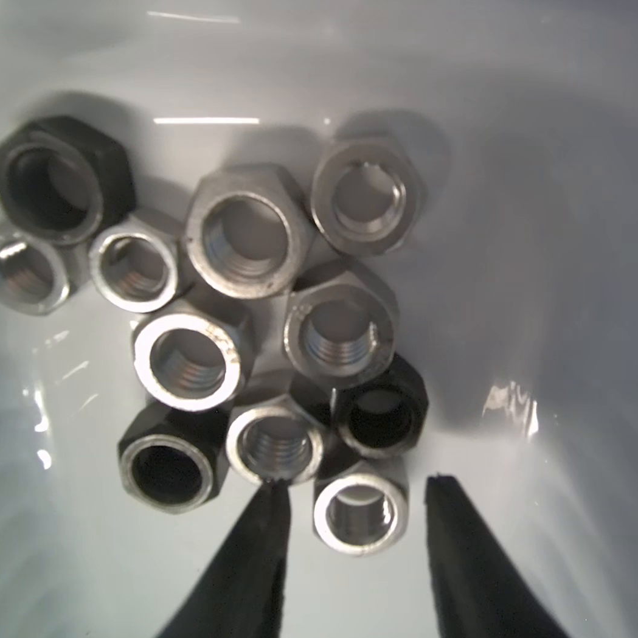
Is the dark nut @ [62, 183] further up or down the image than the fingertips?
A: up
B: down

A

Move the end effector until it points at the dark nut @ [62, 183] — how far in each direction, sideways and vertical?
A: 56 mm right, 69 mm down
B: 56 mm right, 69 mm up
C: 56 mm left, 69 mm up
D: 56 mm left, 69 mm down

C

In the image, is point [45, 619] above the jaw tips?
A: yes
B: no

B

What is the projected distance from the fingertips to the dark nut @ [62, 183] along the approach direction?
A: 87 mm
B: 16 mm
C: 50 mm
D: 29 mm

B

